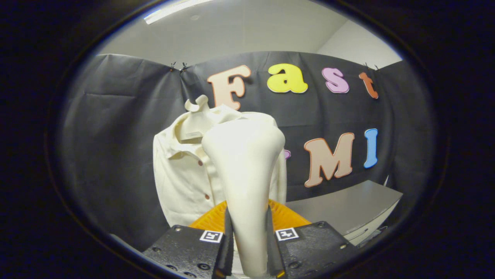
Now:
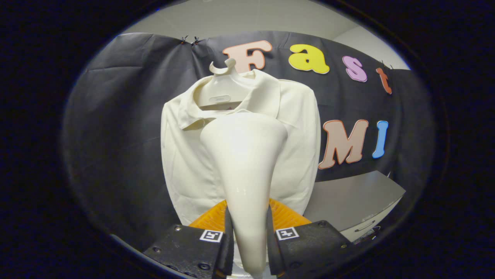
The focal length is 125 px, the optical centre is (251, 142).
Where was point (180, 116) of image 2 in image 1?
[165, 147]
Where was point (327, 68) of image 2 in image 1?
[305, 86]
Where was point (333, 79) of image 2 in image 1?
[313, 96]
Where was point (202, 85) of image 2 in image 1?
[181, 121]
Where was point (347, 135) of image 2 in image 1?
[332, 151]
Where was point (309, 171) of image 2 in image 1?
[273, 192]
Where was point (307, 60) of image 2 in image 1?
[285, 81]
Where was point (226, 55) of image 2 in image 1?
[210, 84]
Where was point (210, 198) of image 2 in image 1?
[194, 214]
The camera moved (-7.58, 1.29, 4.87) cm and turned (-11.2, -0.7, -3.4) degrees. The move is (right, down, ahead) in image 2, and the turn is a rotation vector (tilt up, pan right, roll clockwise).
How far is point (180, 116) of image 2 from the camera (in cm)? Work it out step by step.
Same point in image 1: (165, 147)
Lens distortion: too large to triangulate
Depth ≈ 23.8 cm
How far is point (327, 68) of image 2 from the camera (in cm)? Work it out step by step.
Same point in image 1: (305, 86)
Lens distortion: too large to triangulate
Depth ≈ 45.6 cm
